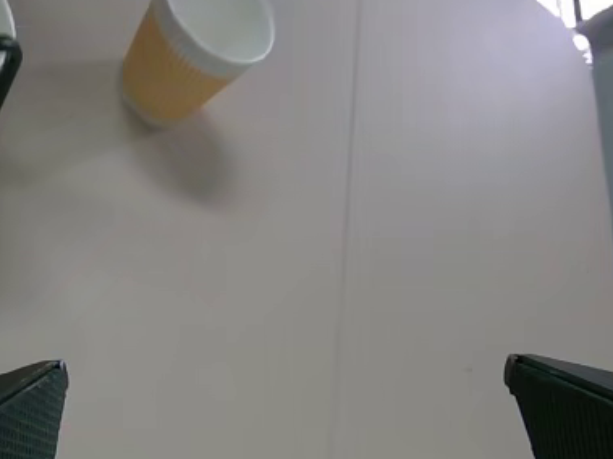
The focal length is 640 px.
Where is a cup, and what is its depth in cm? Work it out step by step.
Pixel: (206, 28)
Edges: (143, 20), (248, 67)
Size in the image = √((248 − 143)² + (67 − 20)²) = 115 px
Actual size ≈ 6.4 cm
Depth = focal length × actual size ÷ size in the image = 640 × 6.4 ÷ 115 = 35.6 cm
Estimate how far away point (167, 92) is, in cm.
37.2
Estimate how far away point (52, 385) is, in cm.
9.8
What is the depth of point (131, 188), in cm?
38.7
